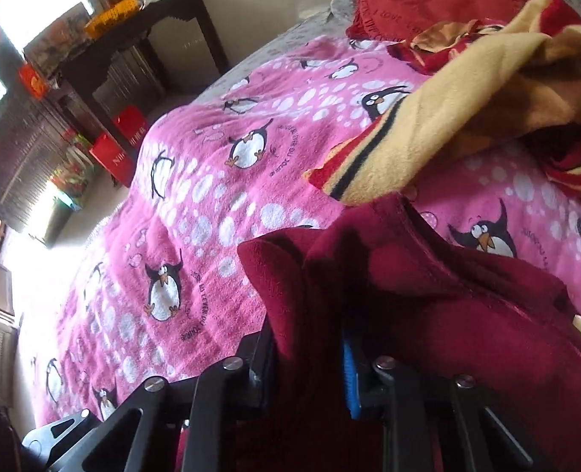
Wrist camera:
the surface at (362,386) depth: 7cm
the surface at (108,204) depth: 130cm
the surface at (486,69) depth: 8cm
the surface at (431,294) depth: 10cm
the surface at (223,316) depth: 17cm
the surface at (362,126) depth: 17cm
